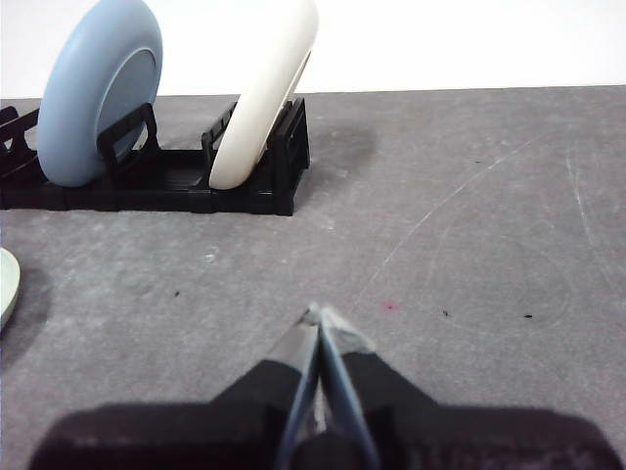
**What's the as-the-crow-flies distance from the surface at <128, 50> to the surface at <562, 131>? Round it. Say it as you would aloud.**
forty-nine centimetres

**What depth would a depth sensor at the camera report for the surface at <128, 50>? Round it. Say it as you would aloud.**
thirty-nine centimetres

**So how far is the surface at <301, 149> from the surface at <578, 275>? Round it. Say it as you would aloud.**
twenty-nine centimetres

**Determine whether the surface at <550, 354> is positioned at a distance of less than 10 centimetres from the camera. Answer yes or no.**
no

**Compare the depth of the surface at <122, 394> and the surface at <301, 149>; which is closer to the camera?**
the surface at <122, 394>

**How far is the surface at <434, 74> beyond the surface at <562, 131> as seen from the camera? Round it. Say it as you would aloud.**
seventeen centimetres

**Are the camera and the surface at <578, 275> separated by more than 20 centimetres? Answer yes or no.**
yes

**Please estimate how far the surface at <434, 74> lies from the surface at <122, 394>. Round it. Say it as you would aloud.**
sixty-four centimetres

